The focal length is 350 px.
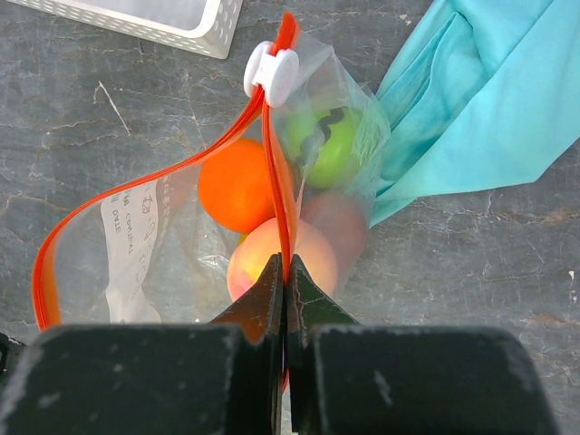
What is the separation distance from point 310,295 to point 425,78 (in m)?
0.291

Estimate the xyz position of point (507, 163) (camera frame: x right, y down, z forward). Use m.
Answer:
(0.194, -0.049, 0.314)

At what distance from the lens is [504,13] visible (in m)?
0.281

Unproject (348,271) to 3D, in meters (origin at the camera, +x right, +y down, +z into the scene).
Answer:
(0.058, 0.052, 0.351)

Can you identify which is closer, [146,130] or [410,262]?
[410,262]

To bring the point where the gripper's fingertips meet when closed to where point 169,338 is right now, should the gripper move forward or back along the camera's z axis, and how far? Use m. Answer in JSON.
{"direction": "back", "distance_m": 0.116}

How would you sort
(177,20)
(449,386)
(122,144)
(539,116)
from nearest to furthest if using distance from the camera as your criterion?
(449,386) < (539,116) < (177,20) < (122,144)

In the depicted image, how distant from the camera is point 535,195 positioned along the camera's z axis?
329mm

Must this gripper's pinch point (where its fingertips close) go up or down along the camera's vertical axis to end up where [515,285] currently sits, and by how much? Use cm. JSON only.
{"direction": "down", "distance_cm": 4.8}

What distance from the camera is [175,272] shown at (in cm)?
39.2

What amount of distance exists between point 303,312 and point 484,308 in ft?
1.074

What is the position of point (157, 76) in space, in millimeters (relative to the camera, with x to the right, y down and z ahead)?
(-141, -151, 373)

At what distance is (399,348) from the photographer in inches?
1.30

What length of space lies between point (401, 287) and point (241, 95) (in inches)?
10.00

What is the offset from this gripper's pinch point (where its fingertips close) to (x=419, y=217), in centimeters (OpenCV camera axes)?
(12.9, -1.7, 19.8)

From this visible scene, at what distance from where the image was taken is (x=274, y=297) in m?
0.098

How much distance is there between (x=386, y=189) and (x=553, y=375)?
24.9cm

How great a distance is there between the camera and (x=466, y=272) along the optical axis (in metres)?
0.346

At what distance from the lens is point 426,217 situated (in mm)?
346

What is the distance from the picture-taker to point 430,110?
0.315 metres

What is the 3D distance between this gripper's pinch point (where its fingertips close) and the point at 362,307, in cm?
24.0

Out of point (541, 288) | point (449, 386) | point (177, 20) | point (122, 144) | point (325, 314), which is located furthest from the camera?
point (122, 144)

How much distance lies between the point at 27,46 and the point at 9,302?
30.2 cm

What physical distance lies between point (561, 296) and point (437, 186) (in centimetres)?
16.6

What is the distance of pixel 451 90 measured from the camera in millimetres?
313

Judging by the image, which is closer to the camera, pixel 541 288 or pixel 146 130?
pixel 541 288

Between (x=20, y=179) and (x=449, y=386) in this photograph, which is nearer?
(x=449, y=386)
